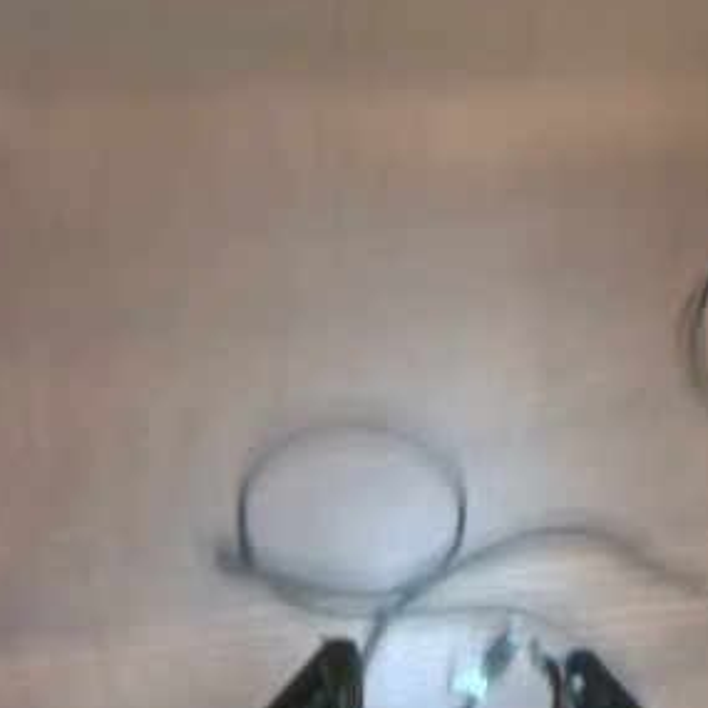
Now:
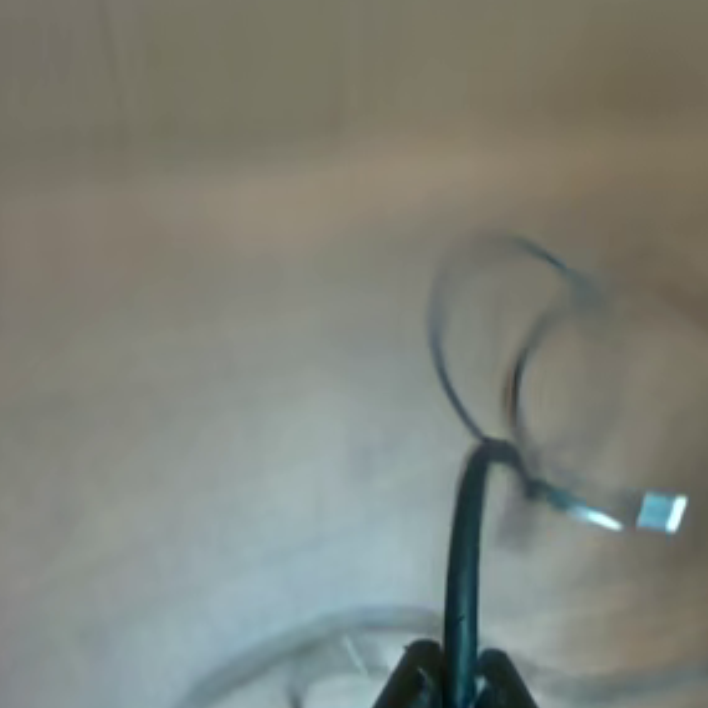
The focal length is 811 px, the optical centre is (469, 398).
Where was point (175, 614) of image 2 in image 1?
[378, 492]
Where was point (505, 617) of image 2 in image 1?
[681, 526]
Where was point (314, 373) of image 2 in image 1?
[506, 279]
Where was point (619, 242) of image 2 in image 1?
out of view
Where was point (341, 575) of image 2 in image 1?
[529, 471]
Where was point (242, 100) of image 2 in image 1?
[456, 4]
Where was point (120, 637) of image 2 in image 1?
[329, 507]
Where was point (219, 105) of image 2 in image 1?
[434, 8]
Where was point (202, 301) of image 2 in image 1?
[402, 202]
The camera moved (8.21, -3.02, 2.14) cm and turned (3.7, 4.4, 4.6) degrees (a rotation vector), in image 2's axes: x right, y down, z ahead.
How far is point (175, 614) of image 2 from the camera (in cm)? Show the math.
In image 1: (378, 492)
Lens distortion: small
Without the rotation = (378, 492) rotated by (-3.7, -4.4, -4.6) degrees = (323, 557)
Shift in x = 323 − 175 = 148 px
Pixels from centre = 323 − 469 = -146 px
Depth = (focal length × move right − pixels from centre × move ahead) / shift = (811 × 8.21 − (-146) × 2.14) / 148 = (6658.31 − (-312.44)) / 148 = 6970.75 / 148 = 47.1 cm
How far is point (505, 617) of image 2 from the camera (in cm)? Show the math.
In image 1: (681, 526)
Lens distortion: small
Without the rotation = (681, 526) rotated by (-3.7, -4.4, -4.6) degrees = (629, 563)
Shift in x = 629 − 505 = 124 px
Pixels from centre = 629 − 469 = 160 px
Depth = (focal length × move right − pixels from centre × move ahead) / shift = (811 × 8.21 − 160 × 2.14) / 124 = (6658.31 − 342.4) / 124 = 6315.91 / 124 = 50.9 cm
